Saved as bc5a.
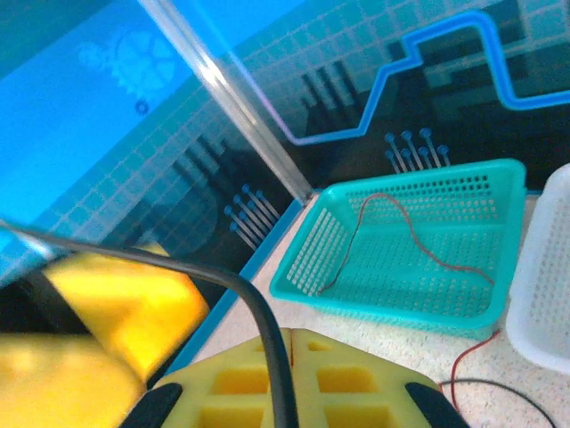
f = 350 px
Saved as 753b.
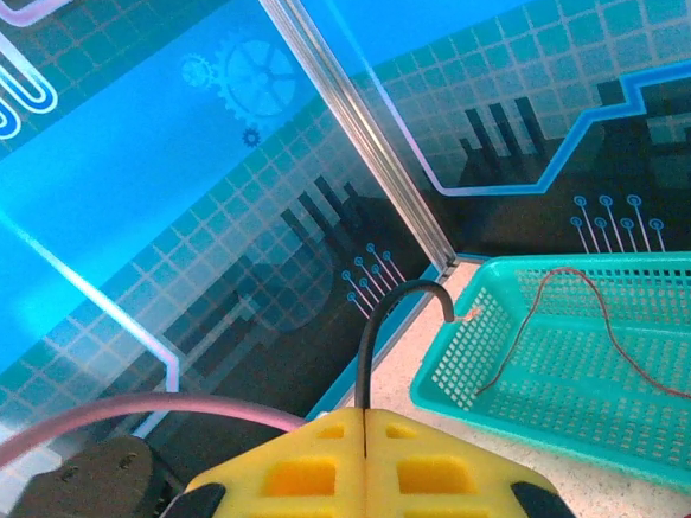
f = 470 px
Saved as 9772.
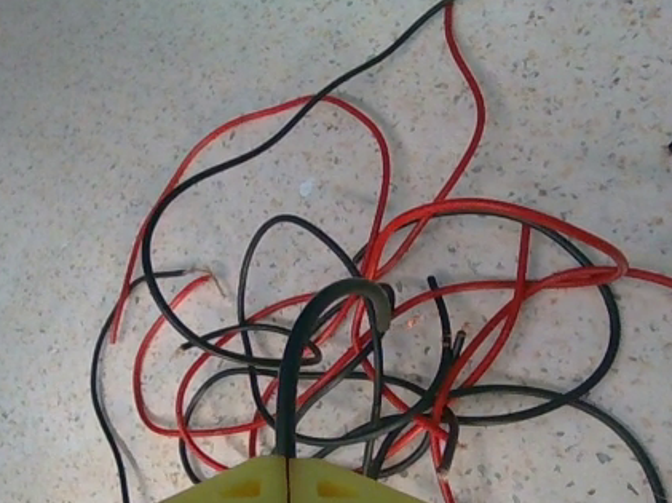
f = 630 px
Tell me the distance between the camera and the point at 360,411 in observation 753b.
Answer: 0.087 m
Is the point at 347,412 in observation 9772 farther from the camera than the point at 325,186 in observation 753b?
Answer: no
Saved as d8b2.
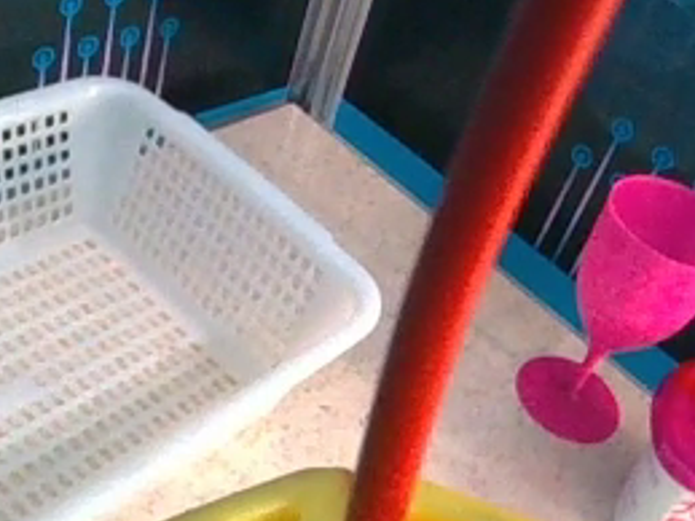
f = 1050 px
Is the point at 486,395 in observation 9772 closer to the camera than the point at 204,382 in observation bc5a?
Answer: no
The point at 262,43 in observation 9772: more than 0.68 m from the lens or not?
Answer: no
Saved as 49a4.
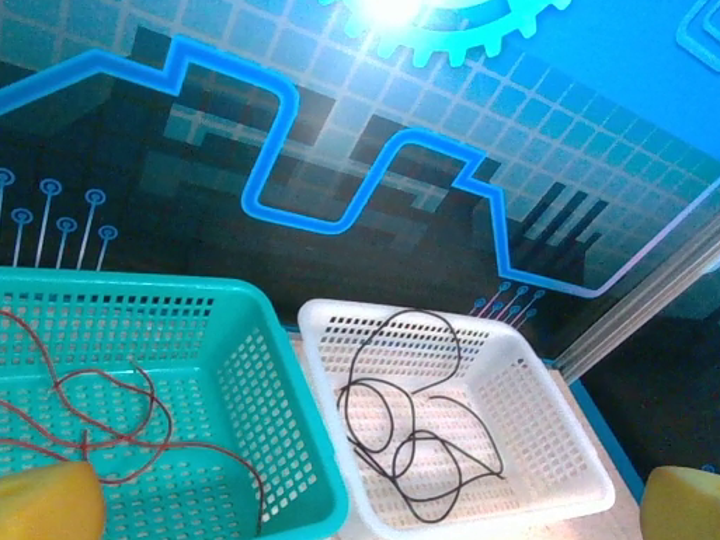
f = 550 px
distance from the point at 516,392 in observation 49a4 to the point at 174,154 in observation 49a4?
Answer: 0.507 m
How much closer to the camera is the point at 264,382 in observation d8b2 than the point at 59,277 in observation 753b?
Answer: 0.092 m
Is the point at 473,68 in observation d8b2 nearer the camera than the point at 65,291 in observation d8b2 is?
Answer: no
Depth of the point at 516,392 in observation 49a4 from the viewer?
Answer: 0.712 m
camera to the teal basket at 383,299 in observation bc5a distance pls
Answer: 0.563 m
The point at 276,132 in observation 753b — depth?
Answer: 0.765 m
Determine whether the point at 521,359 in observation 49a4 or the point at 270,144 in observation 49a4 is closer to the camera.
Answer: the point at 270,144 in observation 49a4
